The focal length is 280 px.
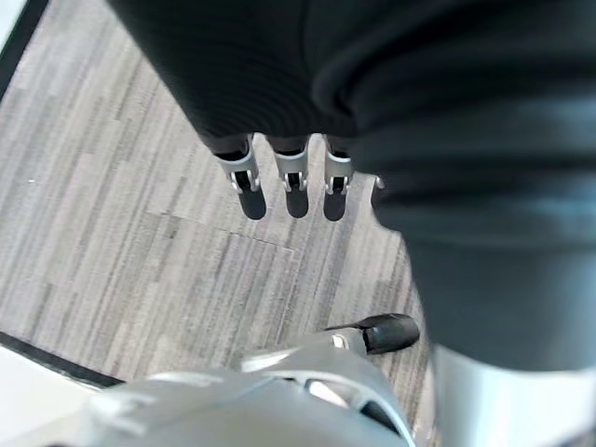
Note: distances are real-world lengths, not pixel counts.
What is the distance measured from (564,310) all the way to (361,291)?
1.770 ft

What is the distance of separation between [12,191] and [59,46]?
0.415 m

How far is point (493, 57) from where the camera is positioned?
46 mm

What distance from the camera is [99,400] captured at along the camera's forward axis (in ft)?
0.447

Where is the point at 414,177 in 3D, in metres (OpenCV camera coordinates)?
(0.023, -0.012, 0.059)

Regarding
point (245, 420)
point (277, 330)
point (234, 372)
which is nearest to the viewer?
point (245, 420)

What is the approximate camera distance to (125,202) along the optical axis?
678 millimetres

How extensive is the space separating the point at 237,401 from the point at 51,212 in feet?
2.776

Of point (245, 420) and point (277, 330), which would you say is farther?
point (277, 330)

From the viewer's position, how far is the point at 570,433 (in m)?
0.073

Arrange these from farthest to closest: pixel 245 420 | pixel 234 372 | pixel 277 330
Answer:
pixel 277 330 > pixel 234 372 > pixel 245 420

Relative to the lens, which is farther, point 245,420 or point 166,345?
point 166,345

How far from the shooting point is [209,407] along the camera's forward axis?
0.405ft

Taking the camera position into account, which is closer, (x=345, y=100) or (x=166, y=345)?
(x=345, y=100)

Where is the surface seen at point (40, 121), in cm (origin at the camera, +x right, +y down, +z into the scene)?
(-70.5, -29.5, 74.5)

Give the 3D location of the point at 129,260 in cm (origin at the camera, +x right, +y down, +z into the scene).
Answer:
(-40.8, 6.4, 65.6)

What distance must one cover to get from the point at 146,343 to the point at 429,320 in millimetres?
712

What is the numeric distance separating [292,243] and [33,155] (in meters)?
0.735

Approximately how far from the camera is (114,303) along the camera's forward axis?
64.5 cm

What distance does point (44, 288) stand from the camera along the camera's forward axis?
679mm

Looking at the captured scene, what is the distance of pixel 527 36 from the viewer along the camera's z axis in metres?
0.043

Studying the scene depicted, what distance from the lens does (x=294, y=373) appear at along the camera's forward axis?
6.78 inches

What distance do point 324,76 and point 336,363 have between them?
19.4cm
